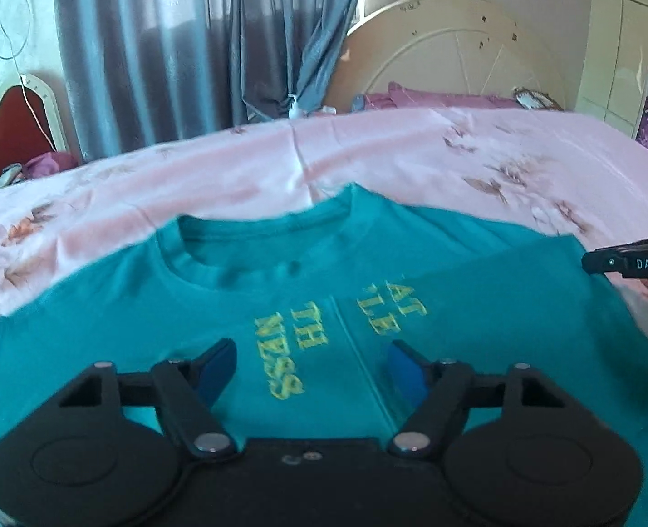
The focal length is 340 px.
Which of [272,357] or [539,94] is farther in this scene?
[539,94]

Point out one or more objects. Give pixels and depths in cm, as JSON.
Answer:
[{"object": "teal T-shirt", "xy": [213, 320], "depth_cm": 19.7}, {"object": "round pale headboard", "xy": [458, 62], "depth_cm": 144.9}]

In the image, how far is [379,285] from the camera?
0.22 metres

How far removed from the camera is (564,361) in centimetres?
16.8

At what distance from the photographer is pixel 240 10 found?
40.95 inches

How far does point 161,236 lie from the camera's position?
24.8 centimetres

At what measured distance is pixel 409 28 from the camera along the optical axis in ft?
4.23

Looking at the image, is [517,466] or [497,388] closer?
[517,466]

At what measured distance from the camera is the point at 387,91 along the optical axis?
58.23 inches

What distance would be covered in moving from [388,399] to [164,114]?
1475 mm

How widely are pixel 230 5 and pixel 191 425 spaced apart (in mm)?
1462

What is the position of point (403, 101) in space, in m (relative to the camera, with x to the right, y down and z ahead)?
(0.377, -0.760, 1.428)

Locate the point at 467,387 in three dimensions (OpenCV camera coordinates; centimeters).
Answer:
(4.0, 3.4, 8.4)

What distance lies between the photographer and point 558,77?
1.64m

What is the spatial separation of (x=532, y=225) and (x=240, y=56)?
1302mm

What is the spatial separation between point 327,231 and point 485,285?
126 mm

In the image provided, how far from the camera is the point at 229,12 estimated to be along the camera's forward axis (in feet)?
3.40

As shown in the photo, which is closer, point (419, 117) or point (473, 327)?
point (473, 327)
